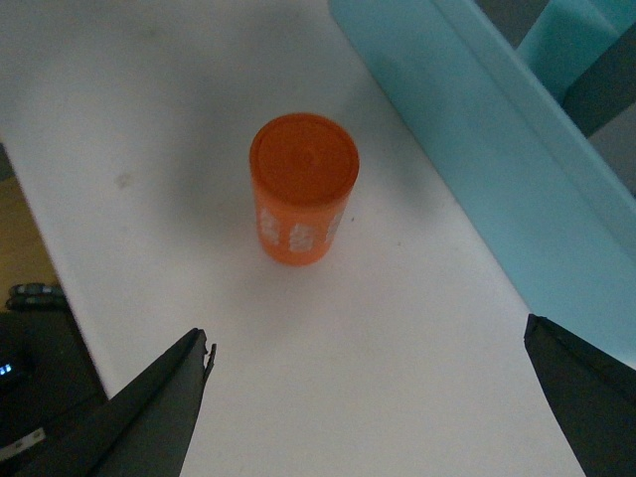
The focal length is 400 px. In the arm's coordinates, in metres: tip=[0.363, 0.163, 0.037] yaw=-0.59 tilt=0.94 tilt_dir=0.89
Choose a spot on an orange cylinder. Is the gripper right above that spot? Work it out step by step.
Orange cylinder: at (303, 156)
Spot straight below the gripper: (301, 374)
Error right in the picture ≈ -0.010 m
Error up in the picture ≈ 0.080 m
Picture right, in the arm's axes = (cos(yaw), sin(yaw)) = (cos(-0.59), sin(-0.59)) = (0.831, -0.556)
Picture up, in the arm's axes = (-sin(yaw), cos(yaw)) = (0.556, 0.831)
Move = error right · picture right + error up · picture up = -0.010 · (0.831, -0.556) + 0.080 · (0.556, 0.831) = (0.036, 0.072) m
Target = tip + move = (0.363, 0.163) + (0.036, 0.072) = (0.399, 0.235) m
Distance to move = √(0.036² + 0.072²) = 0.080 m
Lined up (within 0.02 m)? 0.080 ≥ 0.02, so no
